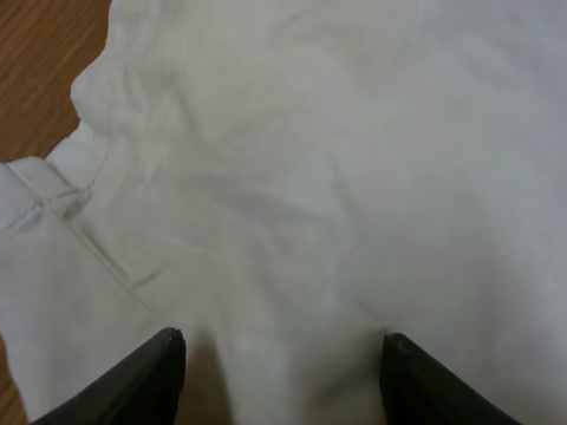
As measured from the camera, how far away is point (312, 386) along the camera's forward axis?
99mm

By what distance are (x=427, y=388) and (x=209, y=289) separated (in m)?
0.07

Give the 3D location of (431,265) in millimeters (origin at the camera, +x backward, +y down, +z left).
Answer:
(-105, 15, -41)

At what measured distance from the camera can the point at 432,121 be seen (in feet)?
0.41

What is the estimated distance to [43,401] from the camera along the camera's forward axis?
0.11 m

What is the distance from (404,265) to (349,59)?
76 mm

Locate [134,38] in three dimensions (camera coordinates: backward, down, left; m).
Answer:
(-0.174, -0.079, 0.068)

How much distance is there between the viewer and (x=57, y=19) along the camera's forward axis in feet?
0.64

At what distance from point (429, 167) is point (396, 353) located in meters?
0.06

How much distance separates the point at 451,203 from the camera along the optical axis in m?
0.11

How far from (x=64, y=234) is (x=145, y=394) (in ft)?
0.26

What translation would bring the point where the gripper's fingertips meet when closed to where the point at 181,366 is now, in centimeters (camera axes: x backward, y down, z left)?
(0.0, 0.4, 2.5)

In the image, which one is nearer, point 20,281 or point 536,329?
point 536,329

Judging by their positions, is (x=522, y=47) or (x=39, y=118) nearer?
(x=522, y=47)

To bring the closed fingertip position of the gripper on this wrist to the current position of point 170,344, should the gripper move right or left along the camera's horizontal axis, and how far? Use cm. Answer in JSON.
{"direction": "left", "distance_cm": 2.5}

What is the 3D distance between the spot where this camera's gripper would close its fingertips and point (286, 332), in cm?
1.0

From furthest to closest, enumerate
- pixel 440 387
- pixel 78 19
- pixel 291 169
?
pixel 78 19 → pixel 291 169 → pixel 440 387

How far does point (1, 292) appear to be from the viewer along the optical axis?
12.2cm

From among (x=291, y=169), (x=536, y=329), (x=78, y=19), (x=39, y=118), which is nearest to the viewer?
(x=536, y=329)

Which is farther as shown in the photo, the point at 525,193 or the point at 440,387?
the point at 525,193

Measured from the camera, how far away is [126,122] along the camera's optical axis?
149mm

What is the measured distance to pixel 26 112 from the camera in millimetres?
170

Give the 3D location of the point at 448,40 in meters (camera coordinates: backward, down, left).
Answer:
(-0.133, -0.060, -0.057)

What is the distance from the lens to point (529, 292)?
97 mm

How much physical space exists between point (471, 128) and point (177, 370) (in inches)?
4.33

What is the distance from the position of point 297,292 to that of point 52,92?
0.481 ft

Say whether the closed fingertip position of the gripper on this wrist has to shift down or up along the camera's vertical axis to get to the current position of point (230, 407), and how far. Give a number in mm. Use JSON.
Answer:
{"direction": "down", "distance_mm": 18}
